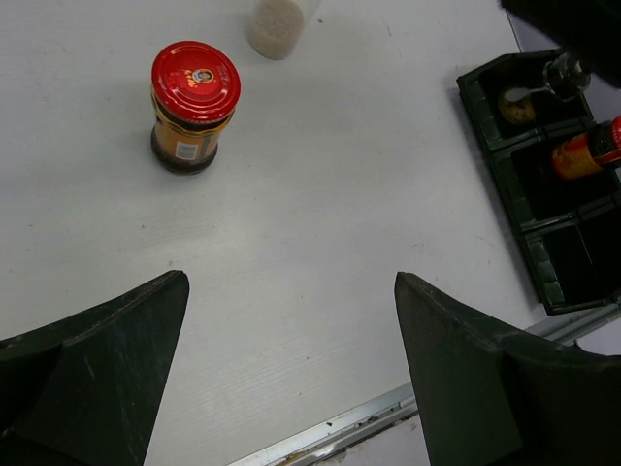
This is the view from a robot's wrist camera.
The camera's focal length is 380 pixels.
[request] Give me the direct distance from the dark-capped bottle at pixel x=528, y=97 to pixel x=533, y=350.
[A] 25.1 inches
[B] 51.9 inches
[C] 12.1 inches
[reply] A
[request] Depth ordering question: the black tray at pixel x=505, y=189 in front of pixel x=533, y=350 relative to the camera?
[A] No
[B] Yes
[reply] A
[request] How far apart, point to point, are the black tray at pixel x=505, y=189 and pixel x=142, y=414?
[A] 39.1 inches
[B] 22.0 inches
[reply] B
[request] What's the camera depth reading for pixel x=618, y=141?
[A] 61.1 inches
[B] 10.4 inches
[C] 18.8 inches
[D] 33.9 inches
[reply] C
